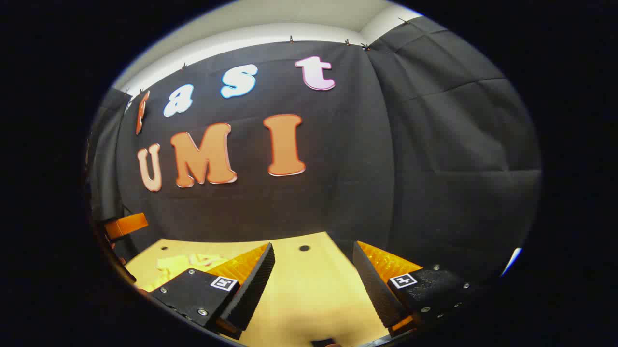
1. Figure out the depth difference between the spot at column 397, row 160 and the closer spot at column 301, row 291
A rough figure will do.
0.31 m
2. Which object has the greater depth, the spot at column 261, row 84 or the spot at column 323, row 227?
the spot at column 323, row 227
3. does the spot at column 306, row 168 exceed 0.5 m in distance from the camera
yep
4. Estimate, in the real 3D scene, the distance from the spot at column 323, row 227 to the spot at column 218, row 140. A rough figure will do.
0.70 m
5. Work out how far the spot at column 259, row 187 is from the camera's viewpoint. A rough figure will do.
0.66 m
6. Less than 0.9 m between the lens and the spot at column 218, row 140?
yep
